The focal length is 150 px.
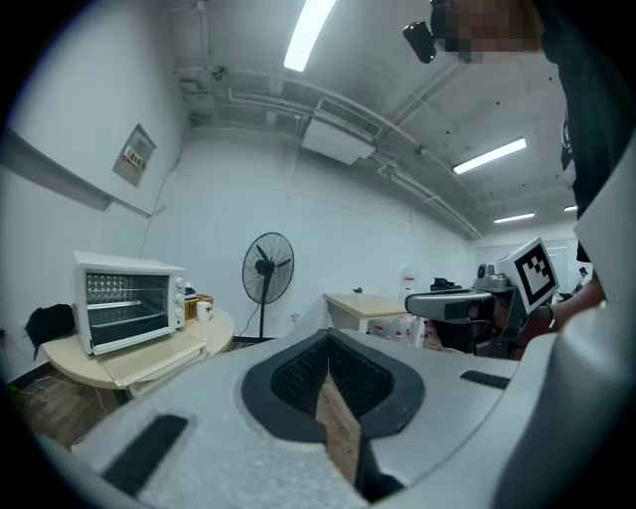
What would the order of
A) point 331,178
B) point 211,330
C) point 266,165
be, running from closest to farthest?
point 211,330
point 266,165
point 331,178

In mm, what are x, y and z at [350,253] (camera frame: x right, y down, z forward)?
(453, -26, 2359)

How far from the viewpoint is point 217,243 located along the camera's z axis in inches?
66.22

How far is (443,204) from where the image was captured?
279.7 centimetres

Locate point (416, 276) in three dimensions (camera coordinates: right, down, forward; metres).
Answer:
(2.066, 0.484, 2.936)

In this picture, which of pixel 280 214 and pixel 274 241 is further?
pixel 280 214

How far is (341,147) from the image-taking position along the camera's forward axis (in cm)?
192.9

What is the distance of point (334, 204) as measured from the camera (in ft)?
7.551

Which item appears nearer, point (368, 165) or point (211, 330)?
point (211, 330)

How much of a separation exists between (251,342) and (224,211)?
1799 millimetres

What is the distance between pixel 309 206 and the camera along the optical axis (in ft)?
7.064

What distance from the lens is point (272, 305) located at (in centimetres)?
188.6

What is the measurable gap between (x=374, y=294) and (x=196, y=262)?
8.708ft

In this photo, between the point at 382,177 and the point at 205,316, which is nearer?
the point at 205,316

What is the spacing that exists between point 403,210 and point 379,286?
1.735m

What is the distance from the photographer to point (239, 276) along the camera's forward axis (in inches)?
69.63

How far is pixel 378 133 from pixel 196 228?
8.956ft

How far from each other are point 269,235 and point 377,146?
84.35 inches

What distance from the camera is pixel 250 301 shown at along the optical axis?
5.897ft

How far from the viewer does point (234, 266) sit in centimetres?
174.8

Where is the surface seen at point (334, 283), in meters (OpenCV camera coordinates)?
(0.189, 0.440, 2.227)

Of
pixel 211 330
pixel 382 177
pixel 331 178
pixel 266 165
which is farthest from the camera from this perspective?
pixel 382 177

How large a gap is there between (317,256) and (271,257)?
0.739 metres
